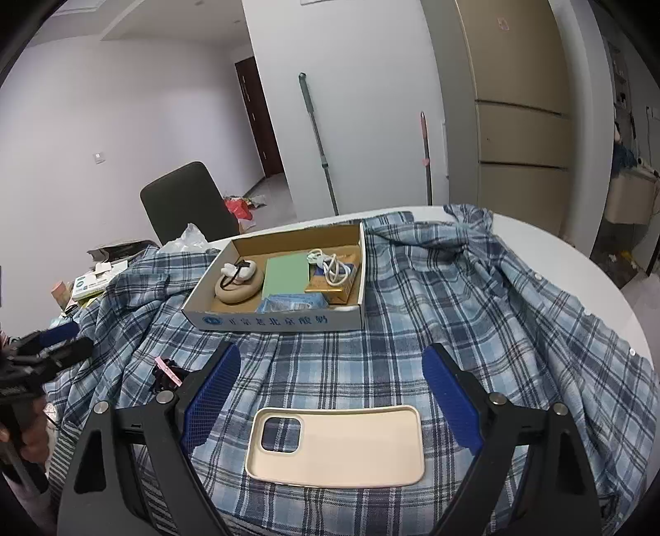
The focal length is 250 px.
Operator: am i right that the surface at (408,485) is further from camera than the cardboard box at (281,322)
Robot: no
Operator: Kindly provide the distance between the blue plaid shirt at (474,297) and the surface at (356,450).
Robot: 205 millimetres
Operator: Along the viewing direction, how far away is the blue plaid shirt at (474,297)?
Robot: 256 millimetres
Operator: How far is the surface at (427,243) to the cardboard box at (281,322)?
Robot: 223 millimetres
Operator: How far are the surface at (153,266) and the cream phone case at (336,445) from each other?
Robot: 429 millimetres
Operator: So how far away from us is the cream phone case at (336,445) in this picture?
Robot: 178 millimetres
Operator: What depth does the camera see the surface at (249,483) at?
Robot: 155 millimetres
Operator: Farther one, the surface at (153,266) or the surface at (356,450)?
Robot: the surface at (153,266)
